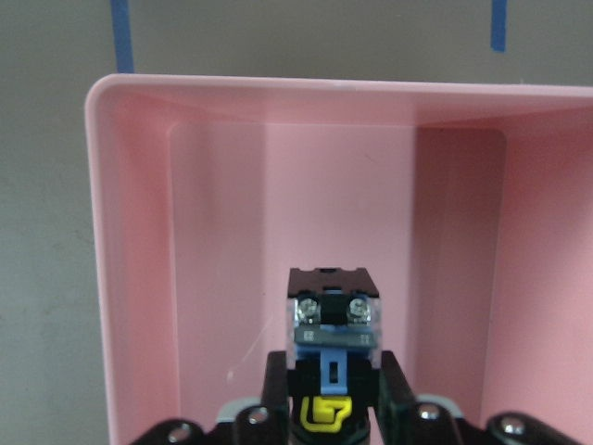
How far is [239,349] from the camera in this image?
0.958ft

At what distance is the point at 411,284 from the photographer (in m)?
0.29

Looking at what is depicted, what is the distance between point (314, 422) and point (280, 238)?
15.4cm

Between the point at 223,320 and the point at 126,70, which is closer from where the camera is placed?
the point at 126,70

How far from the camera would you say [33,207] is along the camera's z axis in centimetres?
27.0

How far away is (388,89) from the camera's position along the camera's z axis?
173mm

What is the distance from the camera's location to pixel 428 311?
0.979ft

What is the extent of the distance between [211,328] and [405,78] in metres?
0.21

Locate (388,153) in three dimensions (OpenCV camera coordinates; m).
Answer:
(0.059, -0.046, 0.279)

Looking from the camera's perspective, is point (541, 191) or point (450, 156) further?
point (450, 156)

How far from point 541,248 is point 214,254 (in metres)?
0.20

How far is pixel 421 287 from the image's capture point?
295mm

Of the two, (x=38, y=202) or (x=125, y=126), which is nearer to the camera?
(x=125, y=126)

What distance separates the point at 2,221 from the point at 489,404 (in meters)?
0.35

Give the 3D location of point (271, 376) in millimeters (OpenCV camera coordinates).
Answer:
(-8, 49, 138)

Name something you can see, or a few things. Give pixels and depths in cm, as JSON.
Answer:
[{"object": "button", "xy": [332, 315], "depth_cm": 14.1}]

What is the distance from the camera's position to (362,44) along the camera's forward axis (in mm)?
269

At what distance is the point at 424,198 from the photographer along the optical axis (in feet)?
0.94
